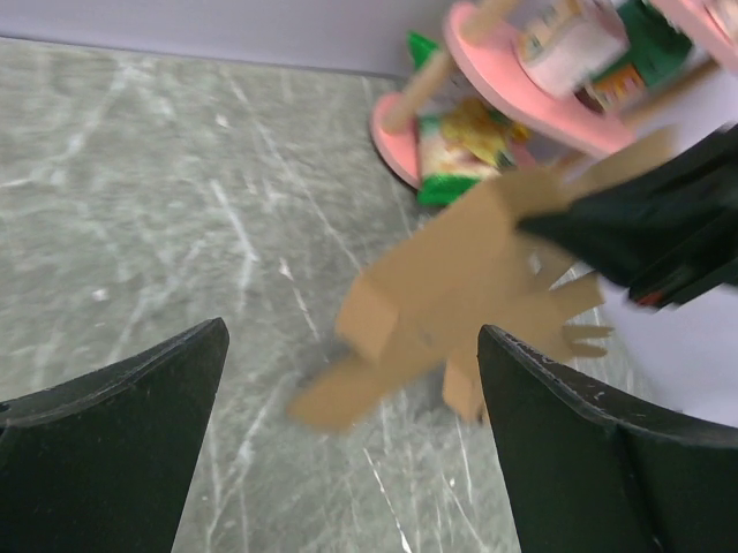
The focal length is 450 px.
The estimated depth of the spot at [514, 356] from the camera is 11.1 centimeters.
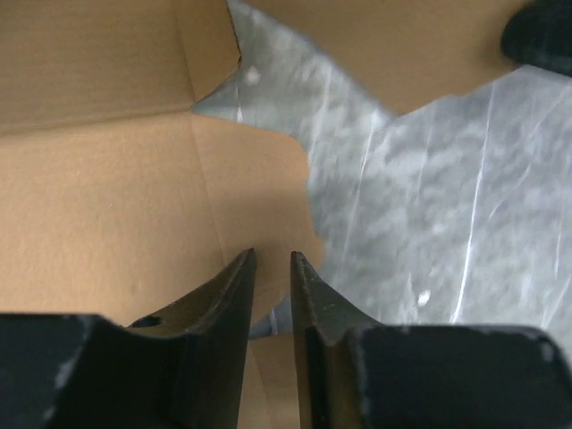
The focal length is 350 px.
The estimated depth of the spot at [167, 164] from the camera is 14.2 centimeters.
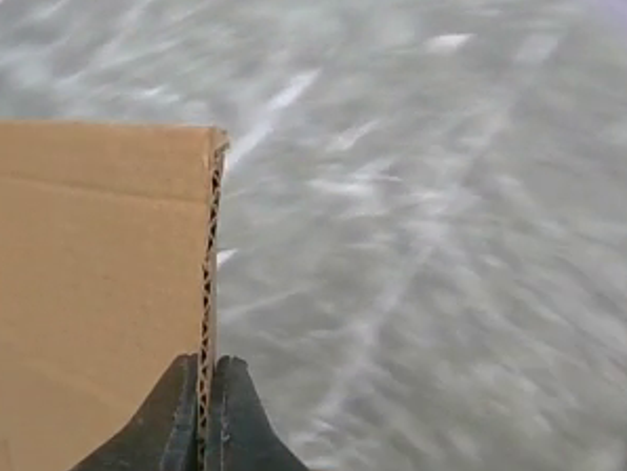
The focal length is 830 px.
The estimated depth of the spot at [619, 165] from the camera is 50.0 centimeters.
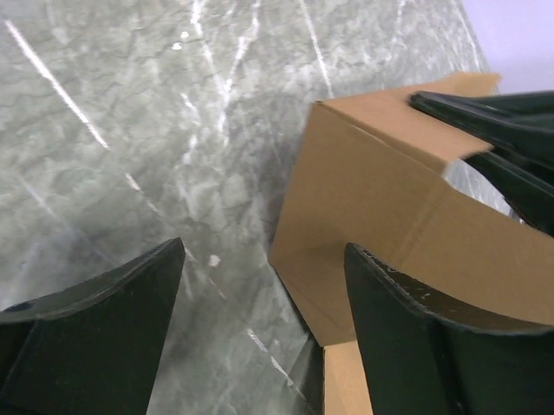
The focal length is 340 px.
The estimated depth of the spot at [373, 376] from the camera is 10.6 centimeters.
